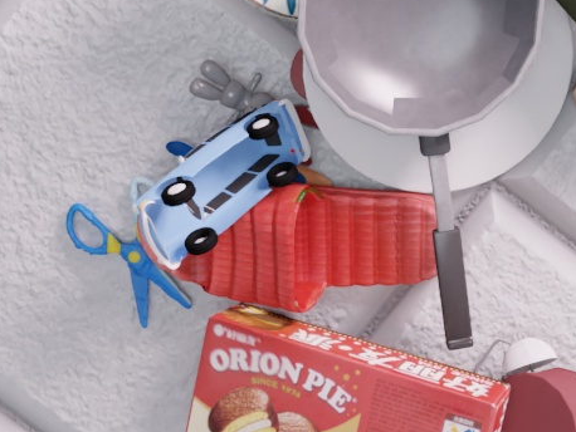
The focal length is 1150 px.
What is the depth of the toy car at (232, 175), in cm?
83.9
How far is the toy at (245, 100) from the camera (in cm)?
89.9
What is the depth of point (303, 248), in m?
0.864
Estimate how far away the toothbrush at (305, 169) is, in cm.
91.4
